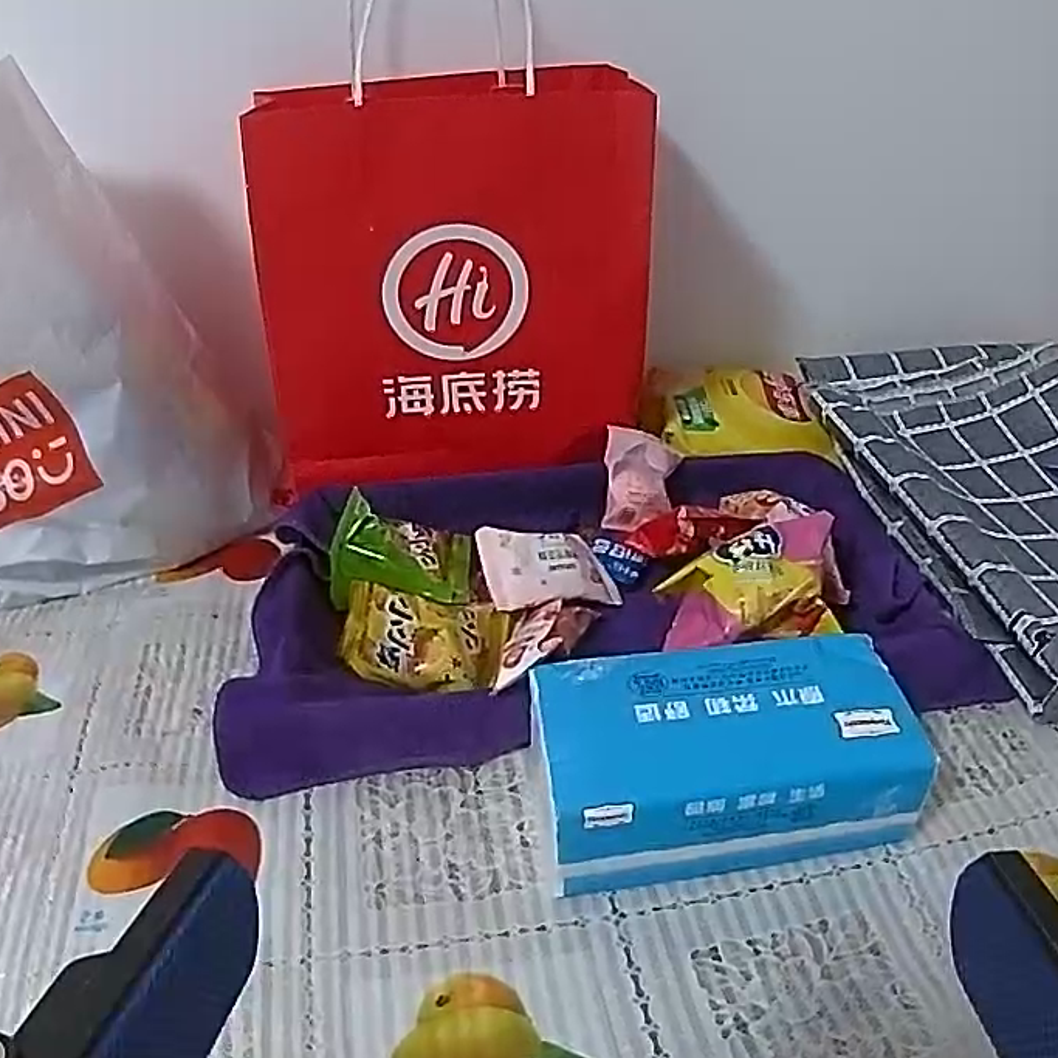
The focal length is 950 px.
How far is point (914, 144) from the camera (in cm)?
63.0
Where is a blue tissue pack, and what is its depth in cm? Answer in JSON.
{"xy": [728, 758], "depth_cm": 35.9}
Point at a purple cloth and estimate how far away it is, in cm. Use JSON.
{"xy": [298, 724], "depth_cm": 40.5}
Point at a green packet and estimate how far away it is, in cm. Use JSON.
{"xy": [375, 549], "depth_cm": 48.6}
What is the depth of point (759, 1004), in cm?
33.1
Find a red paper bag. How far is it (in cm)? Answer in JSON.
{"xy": [445, 234], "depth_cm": 50.1}
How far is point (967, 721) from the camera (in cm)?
46.0
